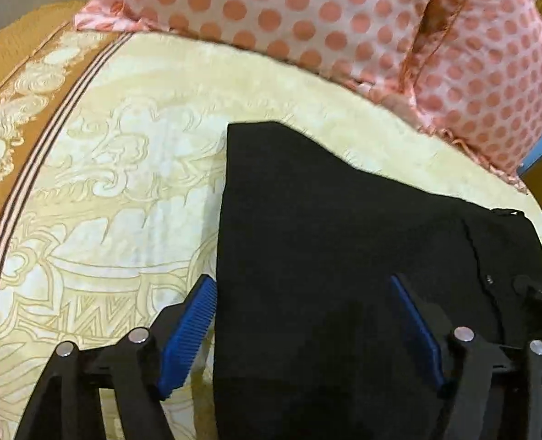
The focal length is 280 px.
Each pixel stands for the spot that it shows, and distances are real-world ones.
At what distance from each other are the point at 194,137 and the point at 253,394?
166 mm

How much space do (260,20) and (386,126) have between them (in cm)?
21.0

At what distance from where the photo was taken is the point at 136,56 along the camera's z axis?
22.5 cm

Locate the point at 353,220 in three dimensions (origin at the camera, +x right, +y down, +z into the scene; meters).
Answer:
(0.053, 0.000, 0.175)

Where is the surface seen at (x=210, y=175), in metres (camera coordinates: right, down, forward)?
(-0.040, -0.028, 0.178)

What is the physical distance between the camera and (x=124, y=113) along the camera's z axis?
0.181 metres

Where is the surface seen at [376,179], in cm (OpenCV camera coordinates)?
(8.6, -3.3, 21.7)

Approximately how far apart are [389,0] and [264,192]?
335 millimetres

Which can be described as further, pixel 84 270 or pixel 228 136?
pixel 228 136

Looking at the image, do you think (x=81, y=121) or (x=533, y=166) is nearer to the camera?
(x=81, y=121)

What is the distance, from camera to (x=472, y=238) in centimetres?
20.3

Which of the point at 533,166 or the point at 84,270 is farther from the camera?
the point at 533,166

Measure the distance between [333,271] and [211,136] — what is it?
12.9 centimetres

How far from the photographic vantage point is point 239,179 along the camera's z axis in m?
0.166

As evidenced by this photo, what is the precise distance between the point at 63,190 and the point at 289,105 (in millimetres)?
214

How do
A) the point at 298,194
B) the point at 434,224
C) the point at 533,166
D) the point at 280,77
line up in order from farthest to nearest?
the point at 533,166 > the point at 280,77 > the point at 434,224 > the point at 298,194

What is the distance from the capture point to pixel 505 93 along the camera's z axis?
0.326 meters

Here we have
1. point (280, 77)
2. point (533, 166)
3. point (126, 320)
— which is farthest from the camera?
point (533, 166)

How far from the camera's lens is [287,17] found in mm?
272

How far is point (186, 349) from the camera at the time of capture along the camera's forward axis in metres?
0.082

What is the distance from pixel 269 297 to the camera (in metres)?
0.130

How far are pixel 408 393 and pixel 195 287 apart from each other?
4.84 inches

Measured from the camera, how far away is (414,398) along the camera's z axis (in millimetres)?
116
